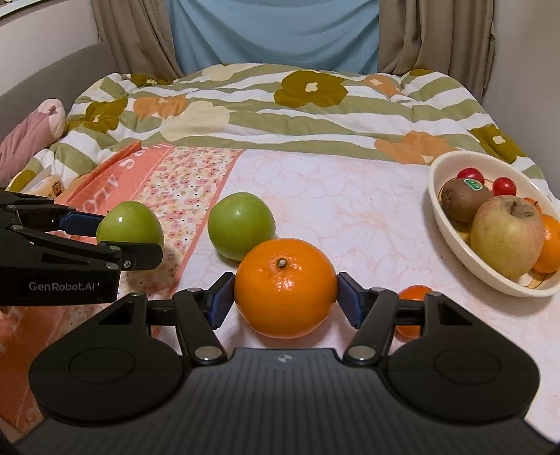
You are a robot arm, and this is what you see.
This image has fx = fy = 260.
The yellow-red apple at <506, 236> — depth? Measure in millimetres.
138 millimetres

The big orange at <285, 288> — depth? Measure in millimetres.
116 millimetres

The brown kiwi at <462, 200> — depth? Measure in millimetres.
193 millimetres

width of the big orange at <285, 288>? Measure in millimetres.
52 millimetres

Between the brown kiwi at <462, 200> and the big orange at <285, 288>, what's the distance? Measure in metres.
0.182 metres

